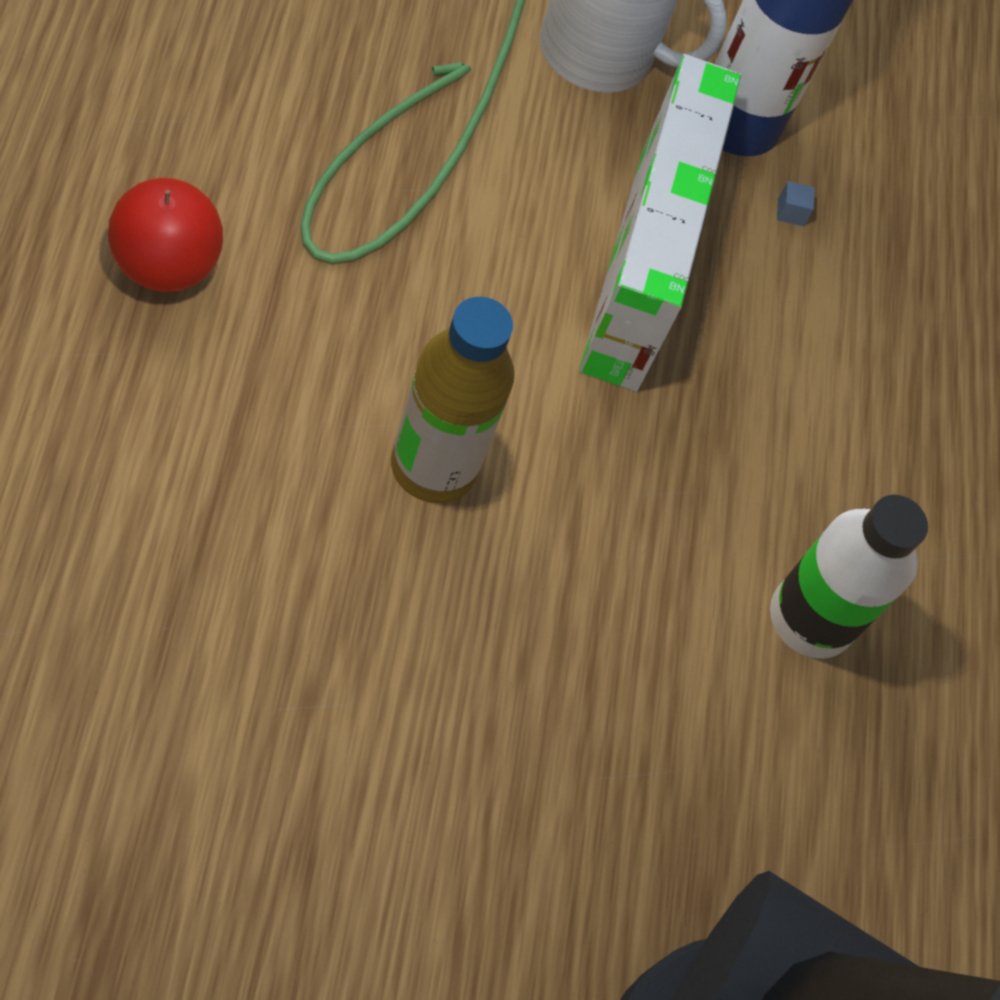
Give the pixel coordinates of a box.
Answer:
(661, 224)

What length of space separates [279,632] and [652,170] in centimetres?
33.7

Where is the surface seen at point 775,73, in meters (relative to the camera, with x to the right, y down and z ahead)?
(0.170, -0.263, 1.028)

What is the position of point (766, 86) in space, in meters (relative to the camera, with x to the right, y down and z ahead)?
(0.166, -0.257, 1.038)

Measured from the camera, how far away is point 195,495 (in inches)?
35.67

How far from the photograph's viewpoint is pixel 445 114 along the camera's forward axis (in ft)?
3.488

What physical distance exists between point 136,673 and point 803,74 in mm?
544

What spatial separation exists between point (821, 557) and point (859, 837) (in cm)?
15.3

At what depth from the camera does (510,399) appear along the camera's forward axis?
3.197ft

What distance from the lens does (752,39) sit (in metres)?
1.017

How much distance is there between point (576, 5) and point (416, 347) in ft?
0.822

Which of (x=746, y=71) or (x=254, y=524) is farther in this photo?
(x=746, y=71)

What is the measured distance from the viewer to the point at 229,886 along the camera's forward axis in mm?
814

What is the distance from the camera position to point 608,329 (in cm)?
94.9

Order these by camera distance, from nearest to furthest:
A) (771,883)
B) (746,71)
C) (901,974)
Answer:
(901,974) → (771,883) → (746,71)

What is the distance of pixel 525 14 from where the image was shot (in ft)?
3.663

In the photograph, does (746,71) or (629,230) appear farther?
(746,71)

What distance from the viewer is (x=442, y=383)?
838 mm
